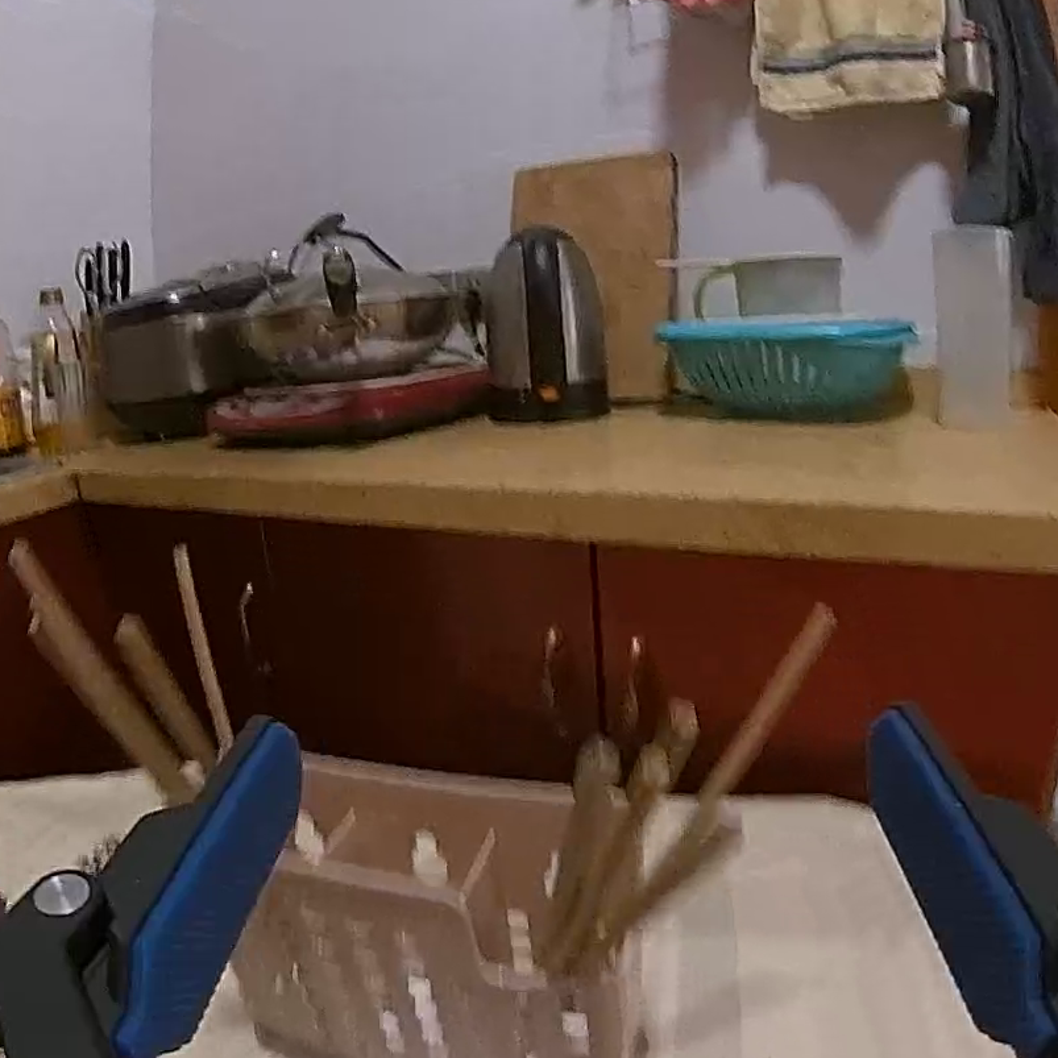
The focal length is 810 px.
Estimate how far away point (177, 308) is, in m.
1.020
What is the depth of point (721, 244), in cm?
107.4
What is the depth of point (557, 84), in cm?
111.0
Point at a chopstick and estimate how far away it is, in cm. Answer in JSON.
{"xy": [63, 642], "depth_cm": 23.1}
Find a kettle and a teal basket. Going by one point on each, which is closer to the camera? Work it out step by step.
Kettle: at (547, 361), depth ~ 91.6 cm
Teal basket: at (759, 368), depth ~ 83.2 cm
Depths: 83.2 < 91.6
Closer: teal basket
